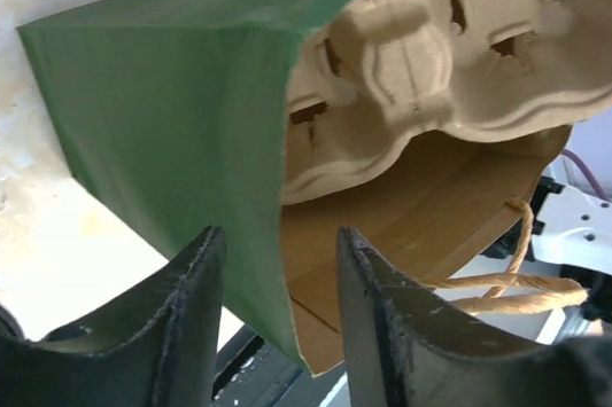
1. What about the green paper bag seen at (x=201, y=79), within 20 mm of the jaw tips?
no
